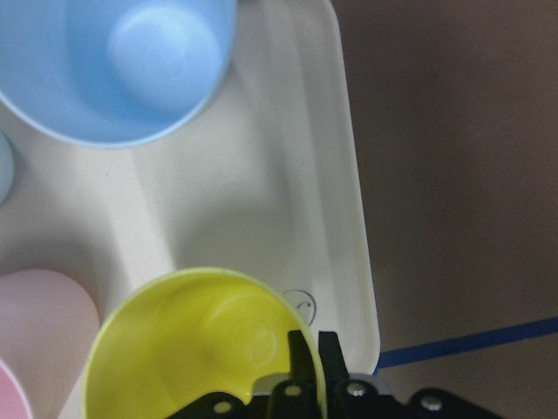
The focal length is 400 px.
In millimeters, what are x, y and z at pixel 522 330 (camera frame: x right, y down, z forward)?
(136, 67, 228)

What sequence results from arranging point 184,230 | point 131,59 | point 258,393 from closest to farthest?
point 258,393, point 131,59, point 184,230

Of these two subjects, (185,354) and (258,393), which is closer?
(258,393)

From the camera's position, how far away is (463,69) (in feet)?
0.66

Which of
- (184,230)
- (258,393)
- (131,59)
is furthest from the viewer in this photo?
(184,230)

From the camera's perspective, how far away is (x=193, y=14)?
0.18 meters

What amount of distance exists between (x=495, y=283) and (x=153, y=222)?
0.609ft

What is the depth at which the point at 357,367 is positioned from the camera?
219 millimetres

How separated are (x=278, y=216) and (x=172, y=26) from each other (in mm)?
102

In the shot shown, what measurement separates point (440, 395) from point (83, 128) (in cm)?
13.3

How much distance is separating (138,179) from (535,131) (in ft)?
0.67

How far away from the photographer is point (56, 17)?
0.486ft

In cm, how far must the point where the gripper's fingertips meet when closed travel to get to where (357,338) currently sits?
6.5

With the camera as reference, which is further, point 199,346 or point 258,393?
point 199,346

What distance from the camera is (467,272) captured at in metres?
0.22

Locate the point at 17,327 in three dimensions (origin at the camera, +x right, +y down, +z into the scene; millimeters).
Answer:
(-96, 42, 146)

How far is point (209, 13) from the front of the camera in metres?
0.18

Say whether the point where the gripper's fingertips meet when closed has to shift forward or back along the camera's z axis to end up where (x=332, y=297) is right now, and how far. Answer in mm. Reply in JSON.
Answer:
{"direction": "forward", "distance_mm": 56}

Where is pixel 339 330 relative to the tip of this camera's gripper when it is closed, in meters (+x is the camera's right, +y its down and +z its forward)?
(0.019, 0.007, 0.058)

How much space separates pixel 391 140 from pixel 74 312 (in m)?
0.17

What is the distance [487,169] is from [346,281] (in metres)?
0.09

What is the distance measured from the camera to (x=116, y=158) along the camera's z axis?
0.20m

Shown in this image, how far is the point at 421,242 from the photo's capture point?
215 millimetres

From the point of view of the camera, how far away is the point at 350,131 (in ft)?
0.66

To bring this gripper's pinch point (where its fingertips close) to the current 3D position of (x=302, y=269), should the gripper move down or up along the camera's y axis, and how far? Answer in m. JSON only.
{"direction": "up", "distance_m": 0.027}

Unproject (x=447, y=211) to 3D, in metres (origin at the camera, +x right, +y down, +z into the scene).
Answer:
(0.088, 0.000, 0.213)

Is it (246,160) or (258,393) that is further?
(246,160)
